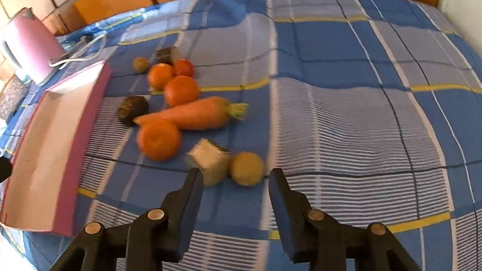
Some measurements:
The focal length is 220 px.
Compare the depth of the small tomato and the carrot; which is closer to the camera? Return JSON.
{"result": "carrot"}
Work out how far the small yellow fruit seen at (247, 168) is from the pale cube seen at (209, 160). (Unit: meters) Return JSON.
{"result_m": 0.029}
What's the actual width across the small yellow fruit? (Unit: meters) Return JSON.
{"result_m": 0.027}
